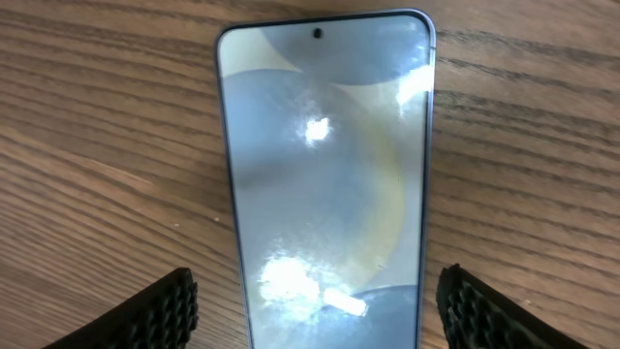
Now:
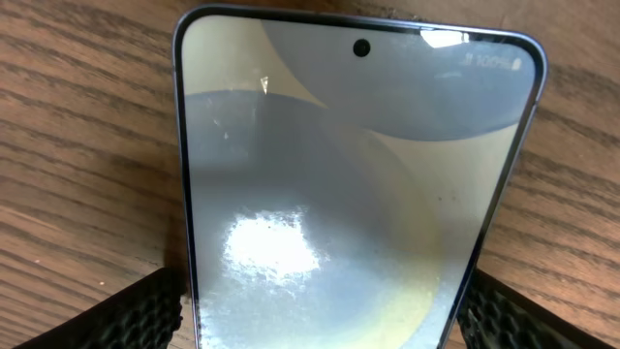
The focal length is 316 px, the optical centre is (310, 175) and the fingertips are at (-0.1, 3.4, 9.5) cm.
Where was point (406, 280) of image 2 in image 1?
[385, 191]
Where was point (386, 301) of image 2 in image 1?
[374, 217]
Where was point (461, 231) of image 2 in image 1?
[409, 146]
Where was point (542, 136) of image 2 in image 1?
[463, 79]
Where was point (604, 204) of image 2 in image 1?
[529, 125]
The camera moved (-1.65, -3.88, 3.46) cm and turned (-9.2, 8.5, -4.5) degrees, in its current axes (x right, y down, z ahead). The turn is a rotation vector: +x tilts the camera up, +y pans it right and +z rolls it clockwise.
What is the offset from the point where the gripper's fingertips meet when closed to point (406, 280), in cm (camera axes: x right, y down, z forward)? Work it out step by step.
In image 1: (385, 191)
Lens distortion: small
Without the rotation = (385, 191) rotated by (9.2, -8.5, 4.5) degrees = (337, 144)
Disparity in y = 144 − 280 = -136 px
Pixels from centre = 144 − 175 = -31 px
Depth = (focal length × move down − pixels from centre × move ahead) ÷ disparity = (316 × (-3.88) − (-31) × 3.46) ÷ (-136) = (-1226.08 − (-107.26)) ÷ (-136) = -1118.82 ÷ (-136) = 8.2 cm
Right of the camera = (x − centre x) × depth ÷ focal length = (406 − 310) × 8.2 ÷ 316 = 2.5 cm
Down from the camera = (y − centre y) × depth ÷ focal length = (280 − 175) × 8.2 ÷ 316 = 2.7 cm
From the fingertips = (right, down, depth) − fingertips = (2.5, 2.7, 8.2) − (-0.1, 3.4, 9.5) = (2.6, -0.7, -1.3) cm
Between the fingers? maybe
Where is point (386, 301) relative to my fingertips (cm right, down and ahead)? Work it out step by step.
In image 1: (374, 217)
Lens distortion: small
Without the rotation = (374, 217) rotated by (9.2, -8.5, 4.5) degrees = (324, 169)
Disparity in y = 169 − 301 = -132 px
Pixels from centre = 169 − 175 = -6 px
Depth = (focal length × move down − pixels from centre × move ahead) ÷ disparity = (316 × (-3.88) − (-6) × 3.46) ÷ (-132) = (-1226.08 − (-20.76)) ÷ (-132) = -1205.32 ÷ (-132) = 9.1 cm
Right of the camera = (x − centre x) × depth ÷ focal length = (386 − 310) × 9.1 ÷ 316 = 2.2 cm
Down from the camera = (y − centre y) × depth ÷ focal length = (301 − 175) × 9.1 ÷ 316 = 3.6 cm
From the fingertips = (right, down, depth) − fingertips = (2.2, 3.6, 9.1) − (-0.1, 3.4, 9.5) = (2.3, 0.2, -0.4) cm
Between the fingers? maybe
